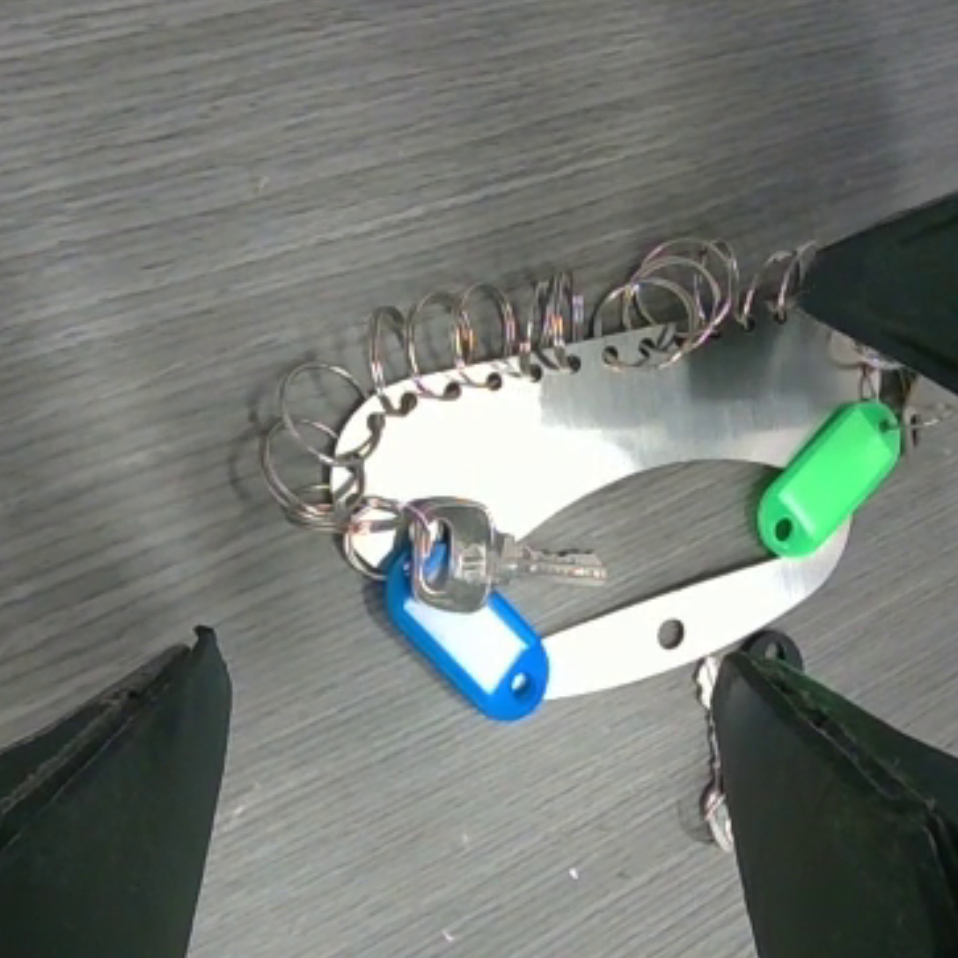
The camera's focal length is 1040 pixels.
(1) If this image were shown on a transparent display and viewed from its back, is the blue-tagged key at [489, 653] to the right or left of the green-tagged key at [848, 455]?
Solution: right
(2) Would nudging the blue-tagged key at [489, 653] leftward in the camera's view give it more room from the green-tagged key at [848, 455]?
Solution: yes
(3) Which is nearer to bumping into the top border of the picture: the green-tagged key at [848, 455] or the blue-tagged key at [489, 653]?
Solution: the green-tagged key
